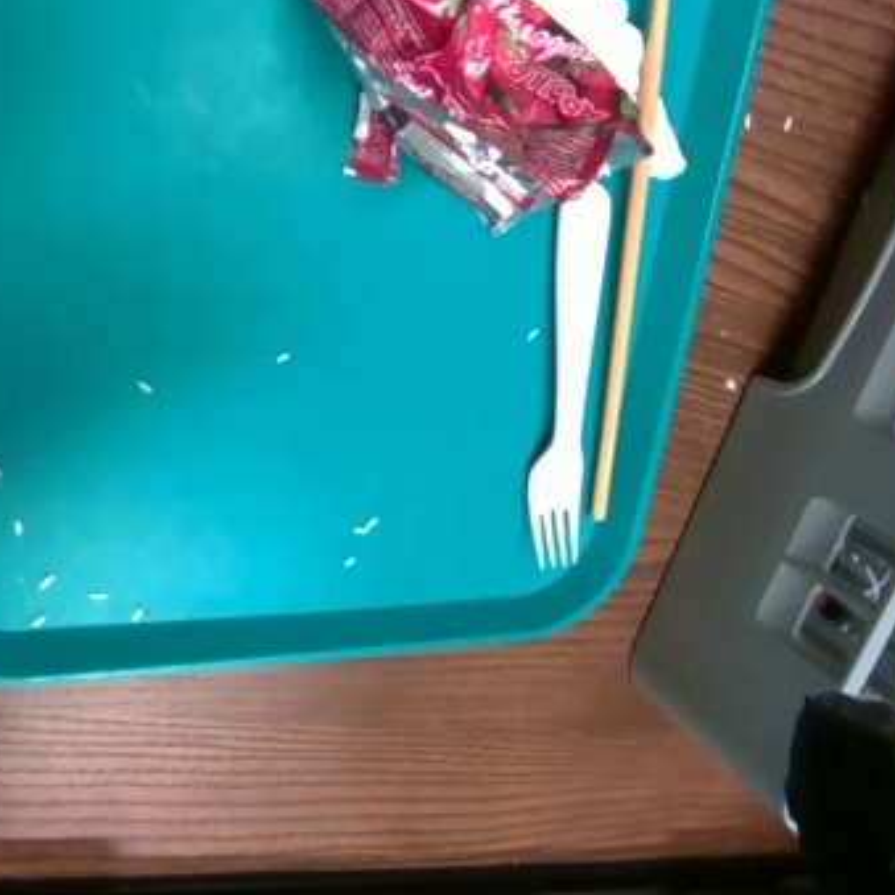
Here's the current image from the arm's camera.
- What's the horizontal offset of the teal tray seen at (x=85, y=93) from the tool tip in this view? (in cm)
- left: 9 centimetres
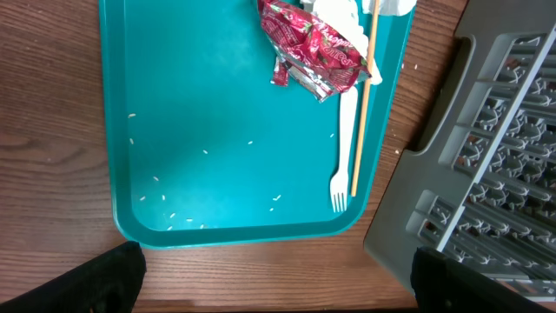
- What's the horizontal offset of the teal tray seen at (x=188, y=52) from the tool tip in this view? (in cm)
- left: 9 centimetres
